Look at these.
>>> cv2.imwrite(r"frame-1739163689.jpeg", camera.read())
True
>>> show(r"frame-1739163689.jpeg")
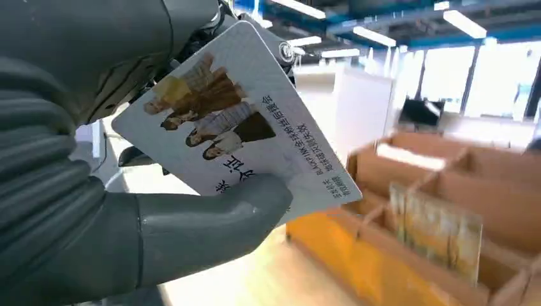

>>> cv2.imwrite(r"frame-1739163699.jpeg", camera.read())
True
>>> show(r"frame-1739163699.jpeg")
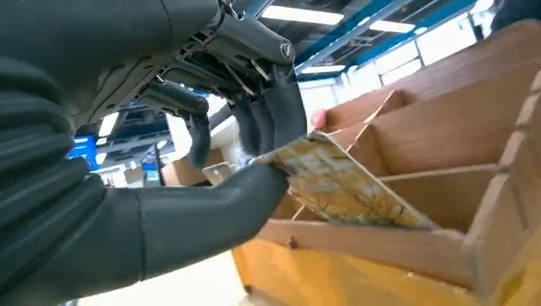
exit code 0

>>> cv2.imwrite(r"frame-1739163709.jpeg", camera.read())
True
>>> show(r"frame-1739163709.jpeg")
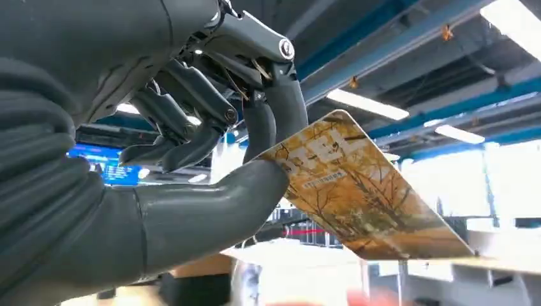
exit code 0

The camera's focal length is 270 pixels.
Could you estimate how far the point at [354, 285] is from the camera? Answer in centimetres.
around 49.6 centimeters

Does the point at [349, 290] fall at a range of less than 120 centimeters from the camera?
yes

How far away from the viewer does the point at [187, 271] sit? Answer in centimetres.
around 102.6 centimeters

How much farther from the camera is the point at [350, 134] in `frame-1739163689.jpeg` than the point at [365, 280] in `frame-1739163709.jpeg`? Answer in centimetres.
13.8 centimeters

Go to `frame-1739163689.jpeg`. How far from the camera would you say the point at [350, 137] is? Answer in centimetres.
around 64.7 centimeters

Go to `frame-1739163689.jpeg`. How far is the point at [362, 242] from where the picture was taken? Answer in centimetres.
around 22.4 centimeters

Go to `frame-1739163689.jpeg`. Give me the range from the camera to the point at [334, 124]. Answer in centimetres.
around 61.7 centimeters

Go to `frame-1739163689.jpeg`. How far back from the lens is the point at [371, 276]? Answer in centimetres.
around 21.6 centimeters

